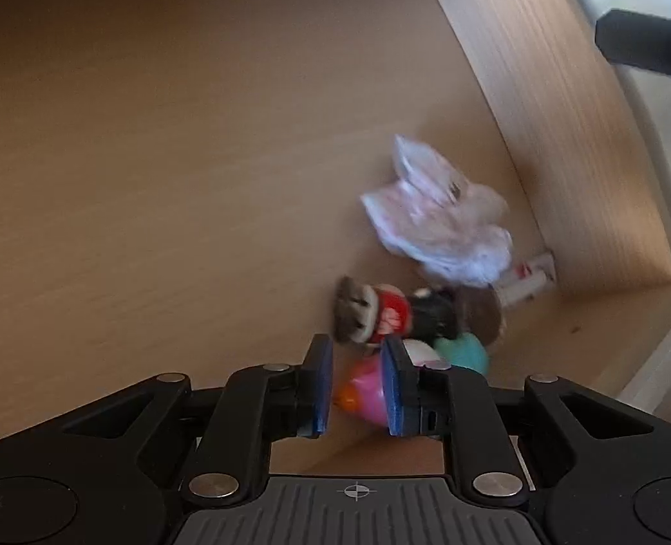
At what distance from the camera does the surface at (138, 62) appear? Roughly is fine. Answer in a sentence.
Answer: The surface at (138, 62) appears at a camera distance of 22 centimeters.
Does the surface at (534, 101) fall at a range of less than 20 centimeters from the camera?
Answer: Nope.
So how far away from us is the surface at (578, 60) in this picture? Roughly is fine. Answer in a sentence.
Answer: The depth at the surface at (578, 60) is 24 centimeters.
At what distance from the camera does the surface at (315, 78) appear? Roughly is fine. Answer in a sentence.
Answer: Seen from the camera, the surface at (315, 78) lies at a depth of 26 centimeters.
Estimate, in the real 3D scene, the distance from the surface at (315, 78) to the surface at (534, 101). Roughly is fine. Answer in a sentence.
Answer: The surface at (315, 78) and the surface at (534, 101) are 14 centimeters apart.
